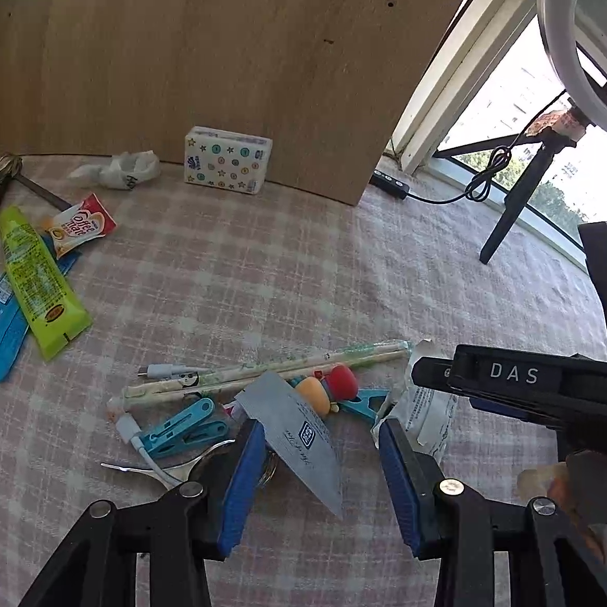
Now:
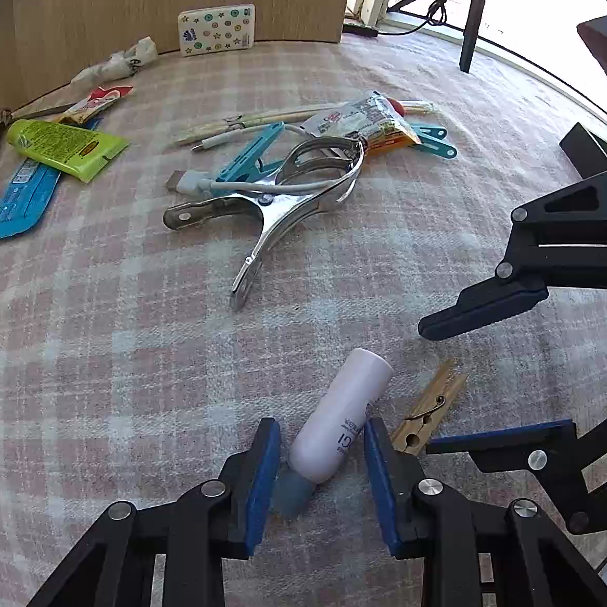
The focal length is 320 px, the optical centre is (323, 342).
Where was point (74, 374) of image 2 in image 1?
[31, 535]
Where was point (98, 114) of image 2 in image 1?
[77, 248]
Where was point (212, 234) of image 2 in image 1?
[136, 484]
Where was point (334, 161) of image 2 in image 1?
hidden
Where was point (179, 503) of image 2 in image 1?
on the gripper
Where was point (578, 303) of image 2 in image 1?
hidden
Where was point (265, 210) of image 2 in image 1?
hidden
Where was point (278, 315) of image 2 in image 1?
hidden
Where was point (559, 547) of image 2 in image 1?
on the gripper
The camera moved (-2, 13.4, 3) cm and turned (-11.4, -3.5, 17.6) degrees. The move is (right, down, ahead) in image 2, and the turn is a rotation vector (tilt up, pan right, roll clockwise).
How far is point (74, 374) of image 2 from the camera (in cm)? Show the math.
In image 1: (31, 535)
Lens distortion: too large to triangulate
Depth by eye ≈ 11.7 cm
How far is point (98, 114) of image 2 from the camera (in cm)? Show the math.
In image 1: (77, 248)
Lens distortion: too large to triangulate
Depth by eye ≈ 16.3 cm
